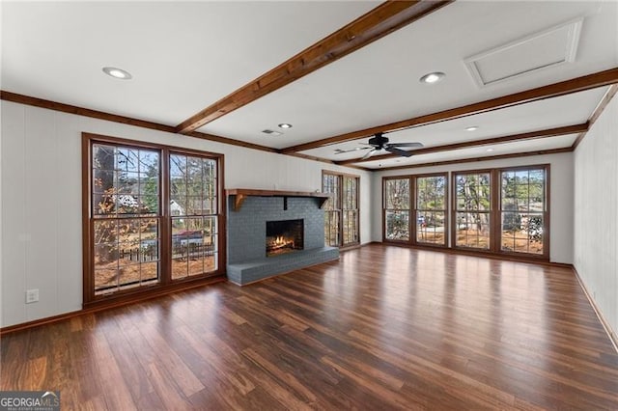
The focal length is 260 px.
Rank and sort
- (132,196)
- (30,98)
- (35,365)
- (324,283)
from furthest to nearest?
(324,283), (132,196), (30,98), (35,365)

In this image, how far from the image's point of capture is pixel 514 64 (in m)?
2.18

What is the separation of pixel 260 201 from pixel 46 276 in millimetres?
3158

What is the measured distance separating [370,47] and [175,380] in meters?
2.99

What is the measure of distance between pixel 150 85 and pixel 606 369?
15.9ft

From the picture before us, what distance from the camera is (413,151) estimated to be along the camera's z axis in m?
5.71

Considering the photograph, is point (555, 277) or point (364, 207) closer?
point (555, 277)

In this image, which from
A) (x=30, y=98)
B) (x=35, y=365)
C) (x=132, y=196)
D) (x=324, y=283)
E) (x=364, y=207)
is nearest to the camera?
(x=35, y=365)

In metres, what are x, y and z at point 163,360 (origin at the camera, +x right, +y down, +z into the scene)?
(-1.28, 1.36, 2.26)

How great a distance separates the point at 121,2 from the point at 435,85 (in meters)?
2.61

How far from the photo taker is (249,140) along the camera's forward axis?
4.89m

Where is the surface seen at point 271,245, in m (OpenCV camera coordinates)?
(-0.83, 0.89, 5.71)

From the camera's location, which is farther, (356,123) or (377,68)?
(356,123)

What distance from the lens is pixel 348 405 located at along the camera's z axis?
176cm

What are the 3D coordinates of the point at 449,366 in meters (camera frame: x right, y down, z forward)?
(1.18, 1.35, 2.16)

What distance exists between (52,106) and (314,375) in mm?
4060

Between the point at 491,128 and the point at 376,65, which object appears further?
the point at 491,128

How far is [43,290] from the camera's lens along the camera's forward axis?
298cm

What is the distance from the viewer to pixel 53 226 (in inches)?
120

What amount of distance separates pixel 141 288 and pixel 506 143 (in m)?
6.66

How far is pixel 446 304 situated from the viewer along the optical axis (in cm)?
346

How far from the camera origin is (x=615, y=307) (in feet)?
8.31

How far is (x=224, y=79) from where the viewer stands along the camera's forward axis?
250cm
